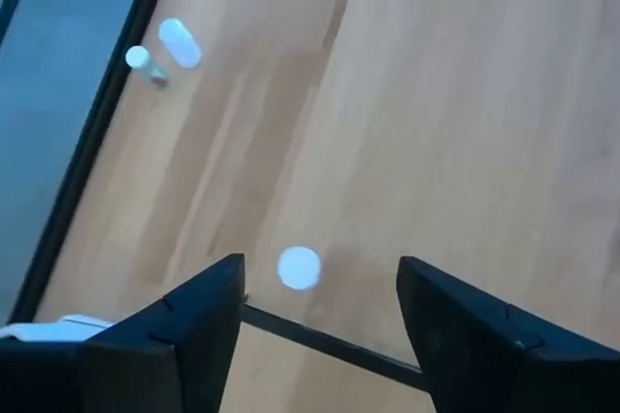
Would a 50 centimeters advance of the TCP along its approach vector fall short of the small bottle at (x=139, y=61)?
nope
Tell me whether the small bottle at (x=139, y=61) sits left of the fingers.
yep
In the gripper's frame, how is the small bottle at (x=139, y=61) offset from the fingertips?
left 18.7 centimeters, up 7.1 centimeters, forward 36.9 centimeters
